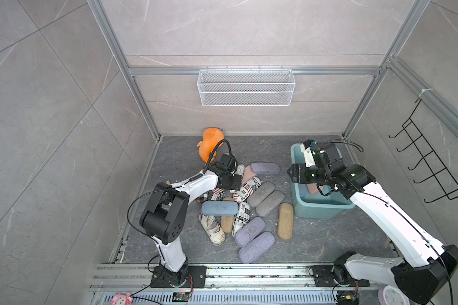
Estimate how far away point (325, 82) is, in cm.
100.3
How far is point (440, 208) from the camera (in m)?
0.686
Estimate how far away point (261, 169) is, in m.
1.001
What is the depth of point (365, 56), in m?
0.904
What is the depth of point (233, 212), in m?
0.853
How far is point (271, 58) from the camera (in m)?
0.911
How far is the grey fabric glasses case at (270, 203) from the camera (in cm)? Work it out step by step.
Actual size ≈ 16.2 cm
Edge pixels: (258, 214), (283, 192)
Apparent size = √((283 - 258)² + (214 - 192)²) = 33 px
Focal length ≈ 200 px
Depth = focal length × actual size / apparent size = 200 × 16.2 / 33 = 98.2 cm
